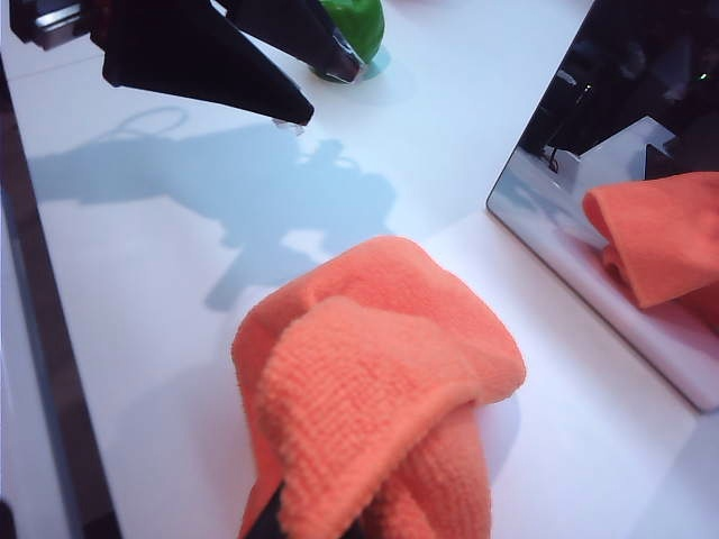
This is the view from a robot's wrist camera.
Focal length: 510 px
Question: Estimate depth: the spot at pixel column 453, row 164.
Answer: Approx. 0.420 m.

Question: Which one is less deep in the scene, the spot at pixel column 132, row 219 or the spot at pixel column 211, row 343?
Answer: The spot at pixel column 211, row 343.

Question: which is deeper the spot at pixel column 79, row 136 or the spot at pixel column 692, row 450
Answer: The spot at pixel column 79, row 136.

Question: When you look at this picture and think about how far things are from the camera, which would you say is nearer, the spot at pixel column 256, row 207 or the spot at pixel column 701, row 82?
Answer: The spot at pixel column 701, row 82.

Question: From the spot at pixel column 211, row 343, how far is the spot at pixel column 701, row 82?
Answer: Approx. 0.300 m.

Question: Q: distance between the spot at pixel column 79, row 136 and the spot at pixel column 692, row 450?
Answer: Approx. 0.505 m.

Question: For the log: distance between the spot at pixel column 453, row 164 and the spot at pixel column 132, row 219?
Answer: Approx. 0.255 m.

